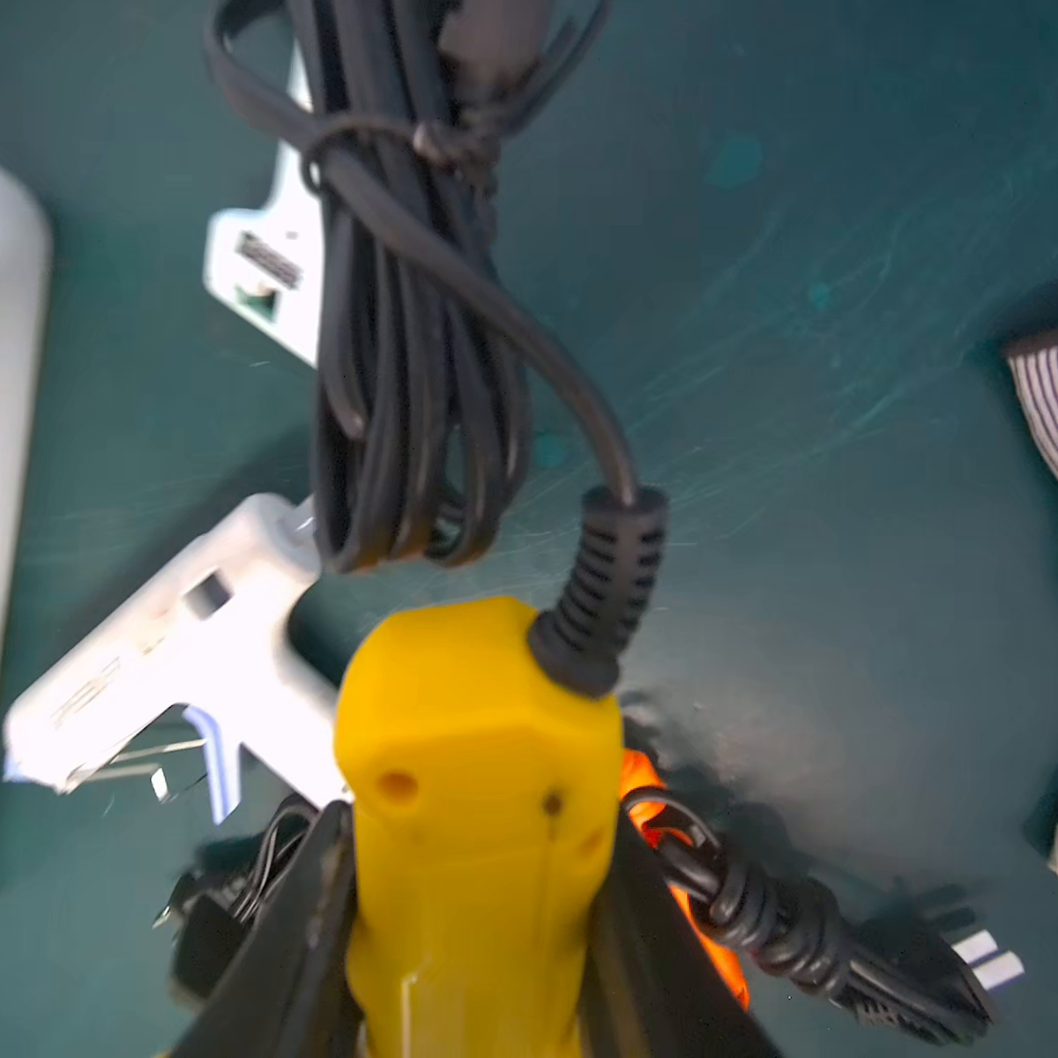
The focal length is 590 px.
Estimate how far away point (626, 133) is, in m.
0.22
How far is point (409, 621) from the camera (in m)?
0.08
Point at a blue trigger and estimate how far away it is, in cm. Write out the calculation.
Pixel: (219, 747)
Edges: (207, 713), (233, 809)
Apparent size = √((233 - 207)² + (809 - 713)²) = 99 px
Physical size ≈ 4.3 cm
Depth = focal length · physical size / apparent size = 590 · 4.3 / 99 = 25.6 cm
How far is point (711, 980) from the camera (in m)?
0.06
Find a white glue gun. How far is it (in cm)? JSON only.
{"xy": [190, 644], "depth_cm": 22.2}
